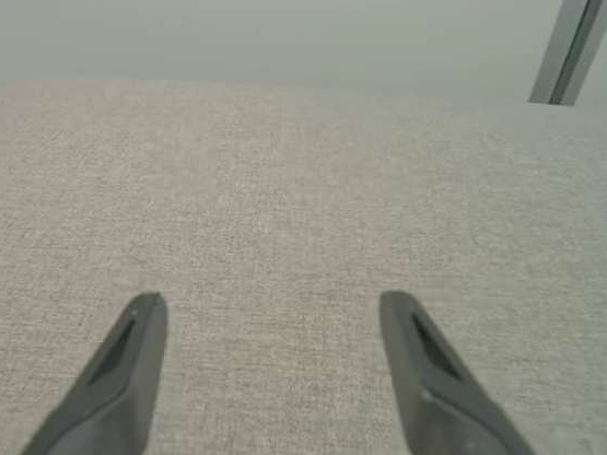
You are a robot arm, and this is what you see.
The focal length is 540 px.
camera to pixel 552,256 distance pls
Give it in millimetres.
243 millimetres
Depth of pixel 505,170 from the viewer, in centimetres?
30.9 centimetres
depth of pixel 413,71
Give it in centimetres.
68.7 centimetres
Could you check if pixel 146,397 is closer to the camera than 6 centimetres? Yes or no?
no
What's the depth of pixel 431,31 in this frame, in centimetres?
66.1 centimetres
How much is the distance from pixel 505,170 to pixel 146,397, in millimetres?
271 millimetres
